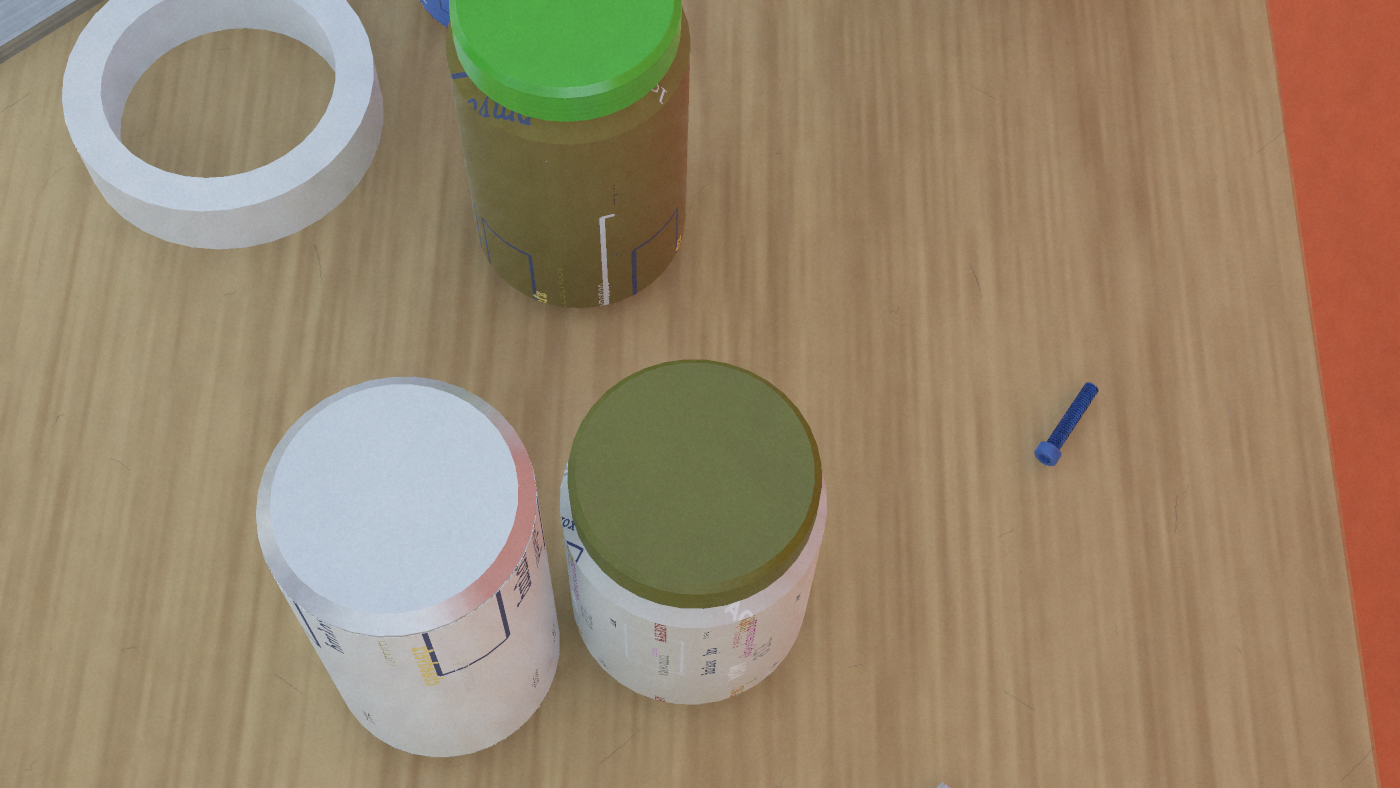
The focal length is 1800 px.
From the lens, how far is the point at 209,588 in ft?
1.772

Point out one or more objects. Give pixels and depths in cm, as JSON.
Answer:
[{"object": "can", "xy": [415, 561], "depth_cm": 41.6}, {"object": "jar", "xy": [692, 529], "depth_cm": 44.7}]

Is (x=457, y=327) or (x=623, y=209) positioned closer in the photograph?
(x=623, y=209)

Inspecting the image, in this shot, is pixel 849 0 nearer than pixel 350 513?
No

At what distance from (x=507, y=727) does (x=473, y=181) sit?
162 mm

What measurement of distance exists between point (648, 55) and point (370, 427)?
5.02 inches

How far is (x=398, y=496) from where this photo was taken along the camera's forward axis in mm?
423

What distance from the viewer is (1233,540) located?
1.817 ft

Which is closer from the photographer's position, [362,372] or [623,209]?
[623,209]

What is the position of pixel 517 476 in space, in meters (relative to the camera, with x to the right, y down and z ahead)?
(-0.043, 0.019, 0.426)

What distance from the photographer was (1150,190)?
607mm

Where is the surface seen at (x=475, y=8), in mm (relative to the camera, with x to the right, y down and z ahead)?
(-60, -104, 485)

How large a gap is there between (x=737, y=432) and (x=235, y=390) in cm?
19.1

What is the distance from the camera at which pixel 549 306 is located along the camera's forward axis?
58.3cm

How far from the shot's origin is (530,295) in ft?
1.891

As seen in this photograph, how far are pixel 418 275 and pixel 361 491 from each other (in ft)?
0.575

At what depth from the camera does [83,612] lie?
1.759 feet

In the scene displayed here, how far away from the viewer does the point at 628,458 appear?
1.493 ft
